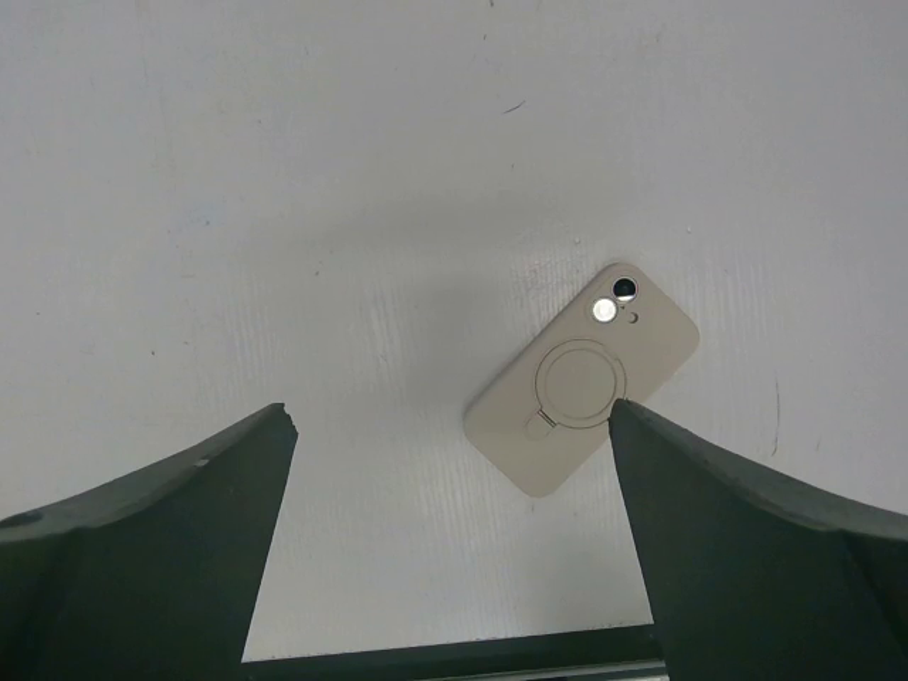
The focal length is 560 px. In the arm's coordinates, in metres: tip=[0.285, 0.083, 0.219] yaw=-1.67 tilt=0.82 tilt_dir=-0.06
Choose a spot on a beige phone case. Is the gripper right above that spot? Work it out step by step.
Beige phone case: at (536, 422)
Spot straight below the gripper: (466, 354)
Error right in the image ≈ 0.044 m
Error up in the image ≈ -0.042 m
Image right, in the arm's axes = (cos(yaw), sin(yaw)) = (cos(-1.67), sin(-1.67)) = (-0.099, -0.995)
Image up, in the arm's axes = (-sin(yaw), cos(yaw)) = (0.995, -0.099)
Move = error right × image right + error up × image up = 0.044 × (-0.099, -0.995) + (-0.042) × (0.995, -0.099) = (-0.046, -0.040) m
Target = tip + move = (0.285, 0.083) + (-0.046, -0.040) = (0.239, 0.043) m
Length of the move = √((-0.046)² + (-0.040)²) = 0.061 m
Lined up (within 0.02 m)? 0.061 ≥ 0.02, so no
